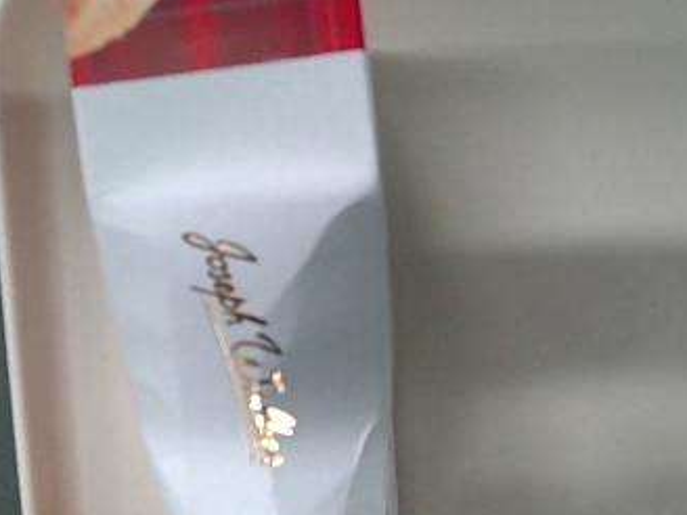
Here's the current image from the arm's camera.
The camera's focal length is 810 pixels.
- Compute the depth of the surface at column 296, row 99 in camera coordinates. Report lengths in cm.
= 9.8
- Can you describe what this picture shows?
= A close view of a white and red package with shiny gold script lettering, lying in a plain, pale container.
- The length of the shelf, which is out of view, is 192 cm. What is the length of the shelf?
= The shelf is 192 cm long.
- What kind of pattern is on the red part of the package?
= Plaid (tartan)
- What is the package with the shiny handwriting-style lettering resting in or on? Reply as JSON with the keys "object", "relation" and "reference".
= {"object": "package", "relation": "in", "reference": "pale tray or bin"}
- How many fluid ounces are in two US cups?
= 16 fluid ounces
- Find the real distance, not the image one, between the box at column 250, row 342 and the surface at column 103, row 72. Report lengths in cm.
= 3.7
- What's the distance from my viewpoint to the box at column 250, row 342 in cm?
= 9.6
